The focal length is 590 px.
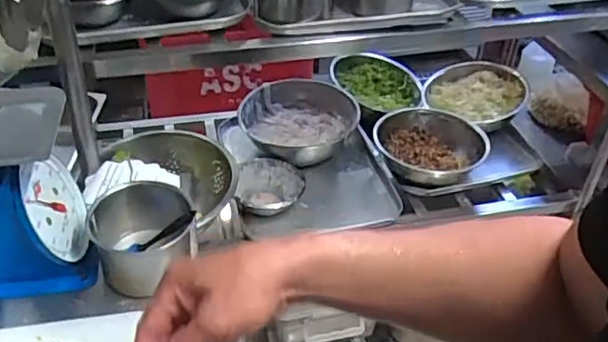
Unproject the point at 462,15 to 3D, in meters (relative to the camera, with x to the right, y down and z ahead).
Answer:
(0.266, -0.263, 1.000)

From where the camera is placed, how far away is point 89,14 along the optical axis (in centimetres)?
93.7

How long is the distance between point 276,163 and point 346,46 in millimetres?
402

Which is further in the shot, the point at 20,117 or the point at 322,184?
the point at 322,184

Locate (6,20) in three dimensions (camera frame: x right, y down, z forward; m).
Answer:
(-0.375, -0.190, 0.712)

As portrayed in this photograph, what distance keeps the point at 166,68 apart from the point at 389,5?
0.386m

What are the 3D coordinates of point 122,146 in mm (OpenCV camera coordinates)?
(-385, -51, 1230)

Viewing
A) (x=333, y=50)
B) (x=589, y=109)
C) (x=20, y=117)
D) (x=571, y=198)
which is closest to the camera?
(x=20, y=117)

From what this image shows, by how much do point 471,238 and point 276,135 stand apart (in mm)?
958

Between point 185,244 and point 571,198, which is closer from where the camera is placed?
point 185,244

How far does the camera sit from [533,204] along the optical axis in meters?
1.322

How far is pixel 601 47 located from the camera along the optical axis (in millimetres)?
1397

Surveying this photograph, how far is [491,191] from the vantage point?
52.70 inches

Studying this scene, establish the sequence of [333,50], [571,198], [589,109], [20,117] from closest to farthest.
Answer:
[20,117] < [333,50] < [571,198] < [589,109]

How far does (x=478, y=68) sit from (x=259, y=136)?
0.620 meters

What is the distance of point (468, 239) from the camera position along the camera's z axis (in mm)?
466

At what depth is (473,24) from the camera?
101.2 centimetres

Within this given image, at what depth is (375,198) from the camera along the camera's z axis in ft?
4.337

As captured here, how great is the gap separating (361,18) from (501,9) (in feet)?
0.882

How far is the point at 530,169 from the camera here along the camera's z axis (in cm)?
136.5

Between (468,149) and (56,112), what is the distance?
963mm

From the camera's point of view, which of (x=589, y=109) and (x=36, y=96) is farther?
(x=589, y=109)

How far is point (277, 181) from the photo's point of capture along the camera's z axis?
1.305m
